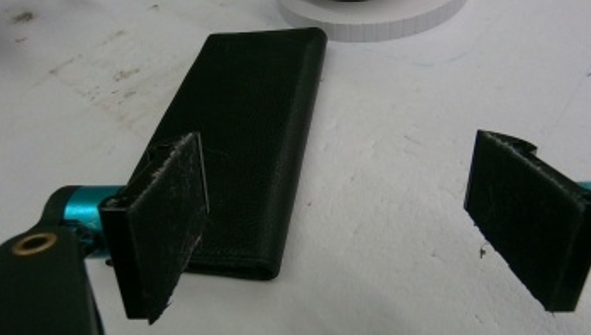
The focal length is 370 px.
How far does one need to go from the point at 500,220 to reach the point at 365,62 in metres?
0.20

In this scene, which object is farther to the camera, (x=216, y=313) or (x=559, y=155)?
(x=559, y=155)

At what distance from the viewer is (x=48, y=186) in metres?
0.23

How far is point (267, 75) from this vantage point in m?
0.24

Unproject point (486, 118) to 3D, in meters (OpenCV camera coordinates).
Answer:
(0.111, -0.029, 0.211)

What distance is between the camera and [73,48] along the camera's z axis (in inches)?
13.70

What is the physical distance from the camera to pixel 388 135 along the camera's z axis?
21.5cm

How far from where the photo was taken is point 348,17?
28.3 cm

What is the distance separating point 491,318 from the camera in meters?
0.14

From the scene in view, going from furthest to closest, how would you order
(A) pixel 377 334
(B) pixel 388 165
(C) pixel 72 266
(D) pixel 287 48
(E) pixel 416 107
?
(D) pixel 287 48, (E) pixel 416 107, (B) pixel 388 165, (A) pixel 377 334, (C) pixel 72 266

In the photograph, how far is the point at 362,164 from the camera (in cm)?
20.4

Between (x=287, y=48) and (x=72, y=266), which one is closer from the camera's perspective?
(x=72, y=266)

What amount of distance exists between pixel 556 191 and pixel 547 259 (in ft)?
0.05

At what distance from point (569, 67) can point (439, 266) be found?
0.550ft

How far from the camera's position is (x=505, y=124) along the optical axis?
0.20m

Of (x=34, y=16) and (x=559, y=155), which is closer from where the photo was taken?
(x=559, y=155)

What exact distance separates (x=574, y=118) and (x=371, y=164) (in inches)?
4.61

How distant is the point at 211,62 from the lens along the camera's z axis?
0.850ft

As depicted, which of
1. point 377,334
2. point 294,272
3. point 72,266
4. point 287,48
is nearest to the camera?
point 72,266

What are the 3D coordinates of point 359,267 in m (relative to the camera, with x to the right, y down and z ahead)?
(0.029, 0.045, 0.165)

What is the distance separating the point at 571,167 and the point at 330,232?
0.411 feet

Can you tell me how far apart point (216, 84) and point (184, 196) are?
0.16 metres

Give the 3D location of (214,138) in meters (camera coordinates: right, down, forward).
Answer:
(-0.044, -0.016, 0.206)
